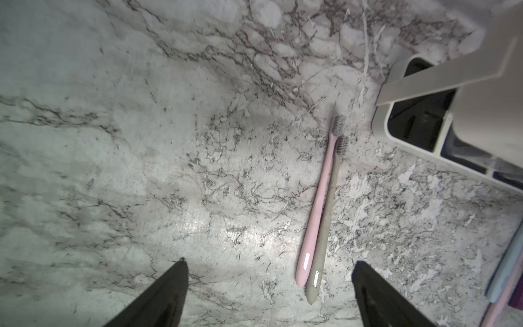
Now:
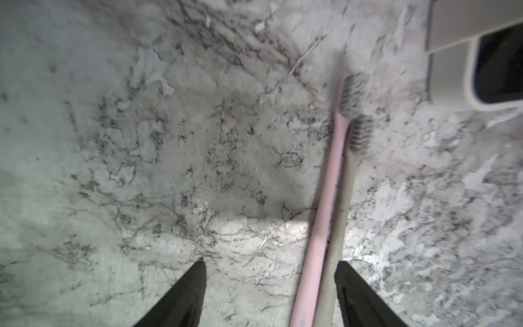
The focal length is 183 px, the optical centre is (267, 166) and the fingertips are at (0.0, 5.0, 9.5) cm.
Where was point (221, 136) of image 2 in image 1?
[270, 140]
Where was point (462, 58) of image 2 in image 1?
[387, 111]
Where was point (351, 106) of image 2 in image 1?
[337, 130]
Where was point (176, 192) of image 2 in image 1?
[241, 169]
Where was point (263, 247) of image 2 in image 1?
[285, 208]
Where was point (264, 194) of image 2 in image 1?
[289, 175]
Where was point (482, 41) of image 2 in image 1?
[394, 105]
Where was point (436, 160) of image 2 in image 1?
[382, 164]
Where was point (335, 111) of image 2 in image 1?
[329, 132]
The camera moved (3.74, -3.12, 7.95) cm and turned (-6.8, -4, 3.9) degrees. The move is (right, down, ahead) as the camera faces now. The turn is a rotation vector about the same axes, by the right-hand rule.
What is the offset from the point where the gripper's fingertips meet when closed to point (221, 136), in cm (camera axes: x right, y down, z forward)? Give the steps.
Match in image 1: (270, 140)
Lens distortion: small
With the camera's turn undone = (270, 140) rotated by (6.8, 4, -3.9) degrees = (280, 117)
Shift in x = 280 - 221 = 59 px
Pixels from centre = 280 - 267 = 13 px
Depth = (focal length * move right - pixels from centre * move ahead) / shift = (183 * 3.74 - 13 * 7.95) / 59 = (684.42 - 103.35) / 59 = 581.07 / 59 = 9.8 cm
Right of the camera = (x - centre x) * depth / focal length = (221 - 267) * 9.8 / 183 = -2.5 cm
Down from the camera = (y - centre y) * depth / focal length = (136 - 166) * 9.8 / 183 = -1.6 cm
From the fingertips = (right, down, depth) - fingertips = (-2.5, -1.6, 9.8) - (0.0, 5.0, 9.5) = (-2.5, -6.6, 0.3) cm
Would closing now pinch that exact spot? no
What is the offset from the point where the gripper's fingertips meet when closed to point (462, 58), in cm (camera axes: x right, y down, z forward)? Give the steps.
Match in image 1: (387, 111)
Lens distortion: small
With the camera's turn undone = (387, 111) rotated by (6.8, 4, -3.9) degrees = (407, 73)
Shift in x = 407 - 462 = -55 px
Pixels from centre = 407 - 267 = 140 px
Depth = (focal length * move right - pixels from centre * move ahead) / shift = (183 * 3.74 - 140 * 7.95) / (-55) = (684.42 - 1113) / (-55) = -428.58 / (-55) = 7.8 cm
Right of the camera: about 8.4 cm
Down from the camera: about -4.3 cm
From the fingertips = (right, down, depth) - fingertips = (8.4, -4.3, 7.8) - (0.0, 5.0, 9.5) = (8.4, -9.3, -1.7) cm
Would closing now pinch that exact spot? no
